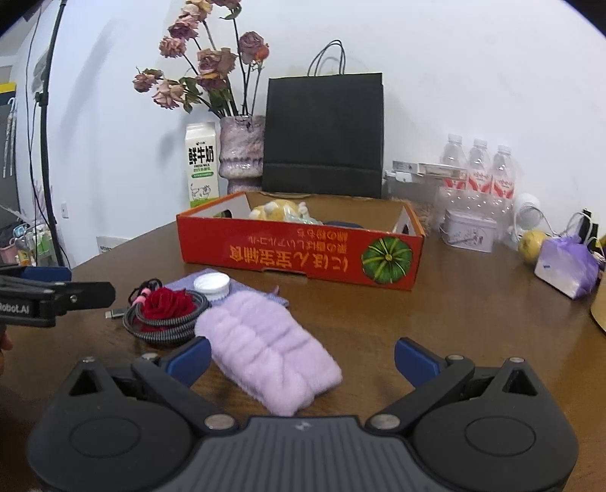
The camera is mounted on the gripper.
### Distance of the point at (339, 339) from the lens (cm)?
24.7 cm

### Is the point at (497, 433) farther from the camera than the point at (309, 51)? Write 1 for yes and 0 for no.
0

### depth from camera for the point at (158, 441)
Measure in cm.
4.5 cm

